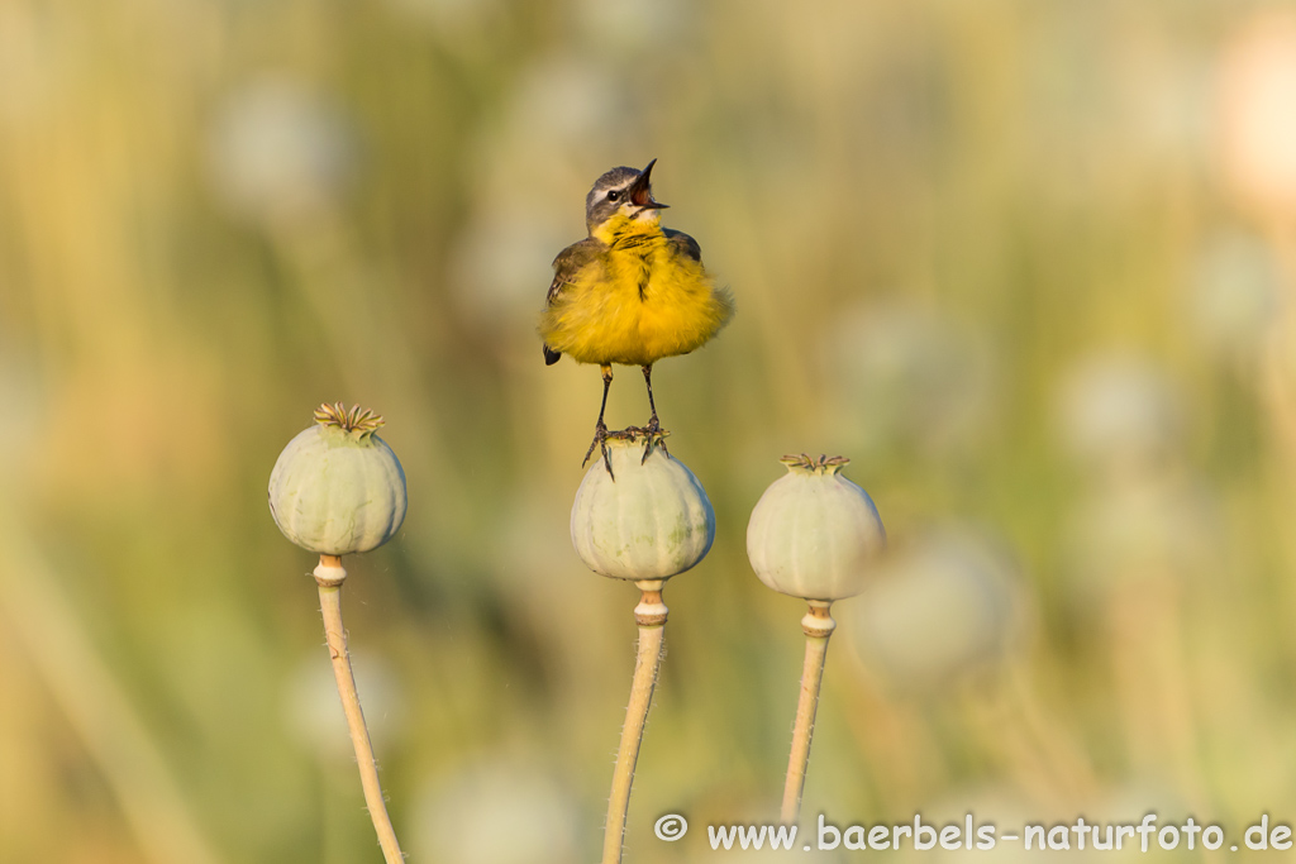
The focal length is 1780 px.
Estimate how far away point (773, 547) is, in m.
0.545
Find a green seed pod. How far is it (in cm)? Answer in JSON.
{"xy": [338, 485], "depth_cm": 53.9}
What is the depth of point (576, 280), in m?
0.637
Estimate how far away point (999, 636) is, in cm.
78.5
